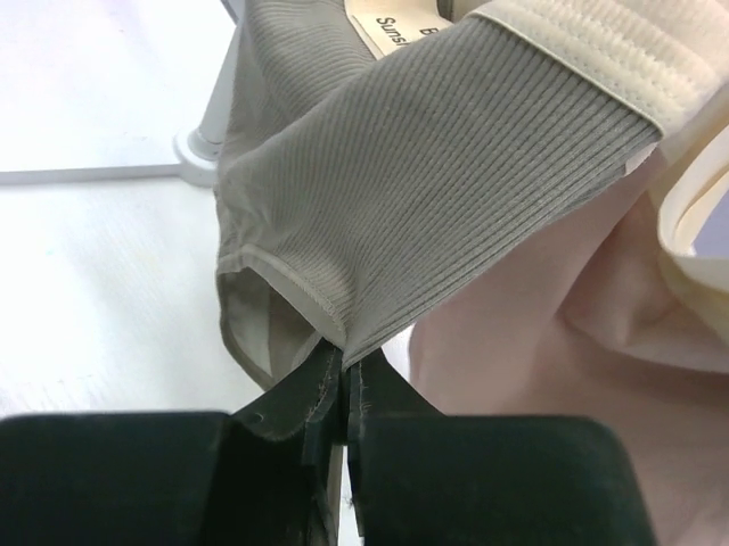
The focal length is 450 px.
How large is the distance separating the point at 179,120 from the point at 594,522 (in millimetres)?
485

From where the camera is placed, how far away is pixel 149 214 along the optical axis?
0.389m

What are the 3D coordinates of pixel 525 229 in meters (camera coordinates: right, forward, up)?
(0.034, 0.096, 0.010)

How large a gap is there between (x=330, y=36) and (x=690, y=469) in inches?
8.37

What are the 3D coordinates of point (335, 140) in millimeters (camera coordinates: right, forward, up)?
(-8, 112, 34)

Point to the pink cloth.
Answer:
[547,342]

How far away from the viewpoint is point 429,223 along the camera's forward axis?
0.105 m

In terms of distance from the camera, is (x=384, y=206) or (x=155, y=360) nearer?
(x=384, y=206)

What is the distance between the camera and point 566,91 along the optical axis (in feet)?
0.286

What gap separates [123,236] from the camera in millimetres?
370

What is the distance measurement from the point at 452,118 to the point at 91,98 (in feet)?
1.376

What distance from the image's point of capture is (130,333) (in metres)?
0.346

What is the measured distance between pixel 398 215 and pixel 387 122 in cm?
2.2

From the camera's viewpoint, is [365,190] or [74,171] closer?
[365,190]

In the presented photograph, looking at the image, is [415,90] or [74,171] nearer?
[415,90]

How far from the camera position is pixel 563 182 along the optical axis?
91 millimetres

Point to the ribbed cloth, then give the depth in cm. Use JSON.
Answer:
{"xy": [456, 193], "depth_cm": 10.1}

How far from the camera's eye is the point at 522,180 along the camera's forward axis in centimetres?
9.4

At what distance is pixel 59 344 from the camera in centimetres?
31.9
